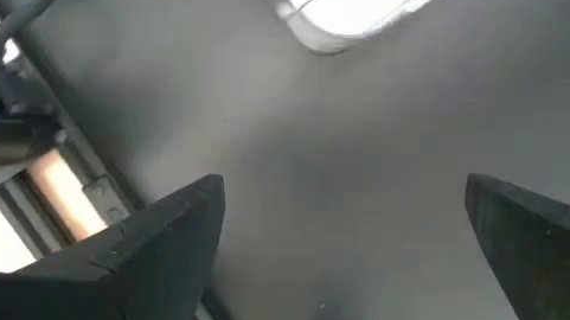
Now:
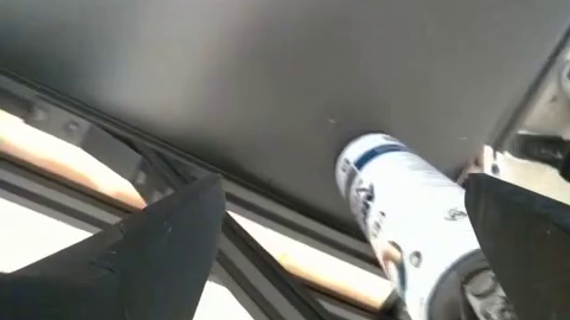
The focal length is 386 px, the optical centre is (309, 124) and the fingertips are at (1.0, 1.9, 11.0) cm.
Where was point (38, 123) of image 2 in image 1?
[92, 197]
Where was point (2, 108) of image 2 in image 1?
[72, 170]
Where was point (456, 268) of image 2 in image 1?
out of view
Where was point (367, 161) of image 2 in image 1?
out of view
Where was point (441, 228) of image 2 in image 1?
out of view
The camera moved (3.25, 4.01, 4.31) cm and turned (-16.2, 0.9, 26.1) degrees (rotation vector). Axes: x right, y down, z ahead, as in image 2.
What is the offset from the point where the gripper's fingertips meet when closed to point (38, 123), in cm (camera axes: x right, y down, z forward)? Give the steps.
In image 1: (92, 197)
Lens distortion: small
Without the rotation = (92, 197) rotated by (16.2, -0.9, -26.1) degrees = (123, 177)
Shift in x = 123 - 38 = 85 px
Pixels from centre = 123 - 309 = -186 px
Depth = (focal length · move right - pixels from centre · move ahead) / shift = (386 · 3.25 - (-186) · 4.31) / 85 = (1254.5 - (-801.66)) / 85 = 2056.16 / 85 = 24.2 cm
Right of the camera ≈ -17.2 cm
Down from the camera ≈ 0.0 cm
From the fingertips = (right, down, depth) - fingertips = (-17.2, 0.0, 24.2) - (1.0, 1.9, 11.0) = (-18.2, -1.9, 13.2) cm
Between the fingers? no
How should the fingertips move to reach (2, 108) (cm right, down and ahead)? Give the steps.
In image 1: (72, 170)
Lens distortion: small
Without the rotation = (72, 170) rotated by (16.2, -0.9, -26.1) degrees = (91, 163)
Shift in x = 91 - 2 = 89 px
Pixels from centre = 91 - 309 = -218 px
Depth = (focal length · move right - pixels from centre · move ahead) / shift = (386 · 3.25 - (-218) · 4.31) / 89 = (1254.5 - (-939.58)) / 89 = 2194.08 / 89 = 24.7 cm
Right of the camera ≈ -19.9 cm
Down from the camera ≈ -1.0 cm
From the fingertips = (right, down, depth) - fingertips = (-19.9, -1.0, 24.7) - (1.0, 1.9, 11.0) = (-20.9, -2.9, 13.7) cm
Between the fingers? no
